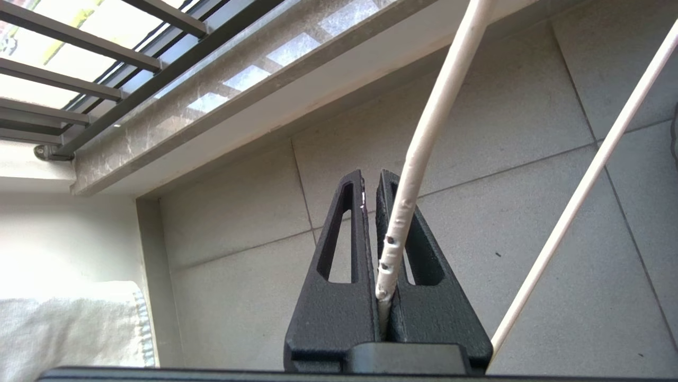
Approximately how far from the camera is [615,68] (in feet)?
1.864

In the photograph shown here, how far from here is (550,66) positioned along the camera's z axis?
61.4 centimetres

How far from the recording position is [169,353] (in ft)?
3.501

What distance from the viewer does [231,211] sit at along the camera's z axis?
1006mm

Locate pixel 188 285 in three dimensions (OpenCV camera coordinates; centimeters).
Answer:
(-48.0, 28.6, 110.2)

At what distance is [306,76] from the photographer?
0.620m

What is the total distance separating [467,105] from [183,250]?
3.088 feet

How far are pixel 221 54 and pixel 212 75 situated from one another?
4.3 cm

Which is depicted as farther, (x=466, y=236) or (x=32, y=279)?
(x=32, y=279)

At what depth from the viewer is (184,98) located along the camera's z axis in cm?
68.5

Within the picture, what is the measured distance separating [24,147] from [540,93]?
1132 mm

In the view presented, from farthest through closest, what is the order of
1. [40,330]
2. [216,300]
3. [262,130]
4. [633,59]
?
[216,300] → [262,130] → [633,59] → [40,330]

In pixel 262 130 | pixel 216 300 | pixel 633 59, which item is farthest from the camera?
pixel 216 300

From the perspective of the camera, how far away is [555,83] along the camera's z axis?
61.1cm

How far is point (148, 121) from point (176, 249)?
0.527 metres

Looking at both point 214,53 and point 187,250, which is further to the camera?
point 187,250

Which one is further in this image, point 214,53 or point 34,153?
point 34,153

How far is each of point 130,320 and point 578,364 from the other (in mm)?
742

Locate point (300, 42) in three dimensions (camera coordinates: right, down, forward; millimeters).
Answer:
(-62, -246, 553)

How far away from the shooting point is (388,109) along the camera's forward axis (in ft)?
2.510

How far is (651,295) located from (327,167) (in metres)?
0.649

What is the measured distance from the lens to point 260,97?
2.089ft

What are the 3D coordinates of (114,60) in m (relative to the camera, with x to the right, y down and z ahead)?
(-0.442, -0.266, 0.675)
